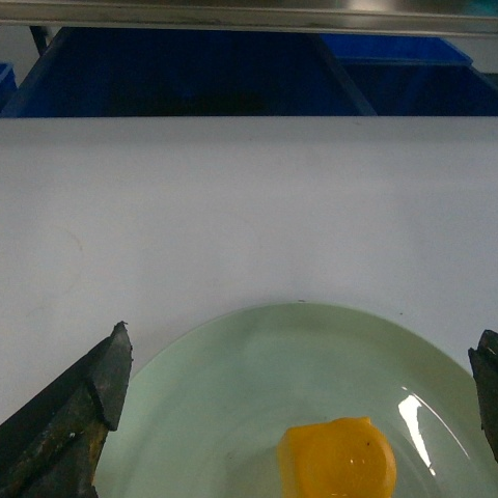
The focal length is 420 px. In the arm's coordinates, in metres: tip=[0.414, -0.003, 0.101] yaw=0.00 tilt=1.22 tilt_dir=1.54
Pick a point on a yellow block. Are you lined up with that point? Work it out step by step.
Yellow block: at (336, 472)
Where the gripper would land, going straight down: (270, 455)
Offset right in the image ≈ 0.015 m
Offset up in the image ≈ -0.017 m
Image right, in the arm's axes = (cos(yaw), sin(yaw)) = (cos(0.00), sin(0.00)) = (1.000, 0.000)
Image up, in the arm's axes = (-sin(yaw), cos(yaw)) = (0.000, 1.000)
Move = offset right × image right + offset up × image up = 0.015 × (1.000, 0.000) + (-0.017) × (0.000, 1.000) = (0.015, -0.017) m
Goal = tip + move = (0.414, -0.003) + (0.015, -0.017) = (0.429, -0.020) m
Length of the move = √(0.015² + (-0.017)²) = 0.023 m
Lined up (within 0.02 m)? 0.023 ≥ 0.02, so no
